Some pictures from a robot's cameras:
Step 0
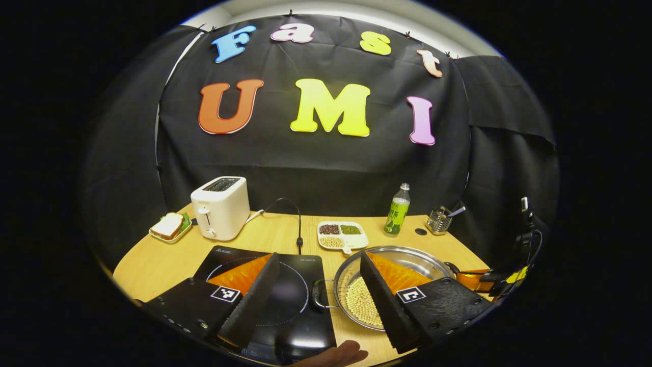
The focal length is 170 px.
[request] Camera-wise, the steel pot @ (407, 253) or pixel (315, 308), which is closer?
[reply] pixel (315, 308)
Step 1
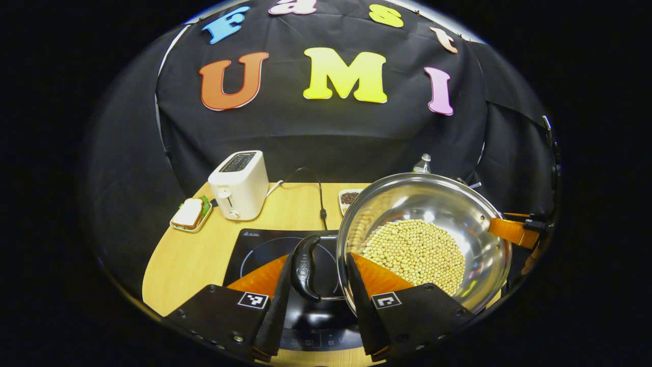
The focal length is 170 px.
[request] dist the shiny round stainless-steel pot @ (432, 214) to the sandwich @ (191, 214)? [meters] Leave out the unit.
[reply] 0.603
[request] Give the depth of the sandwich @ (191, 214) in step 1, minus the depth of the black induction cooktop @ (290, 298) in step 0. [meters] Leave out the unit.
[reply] 0.141
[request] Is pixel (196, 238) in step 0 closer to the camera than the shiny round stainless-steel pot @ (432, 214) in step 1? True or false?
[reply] False
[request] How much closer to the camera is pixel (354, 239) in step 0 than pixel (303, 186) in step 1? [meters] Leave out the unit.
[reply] 0.181
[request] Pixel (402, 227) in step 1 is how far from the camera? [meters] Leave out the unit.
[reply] 0.228
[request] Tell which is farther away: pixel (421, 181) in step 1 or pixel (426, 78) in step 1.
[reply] pixel (426, 78) in step 1
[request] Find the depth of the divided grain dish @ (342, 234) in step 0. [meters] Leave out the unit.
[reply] 0.473
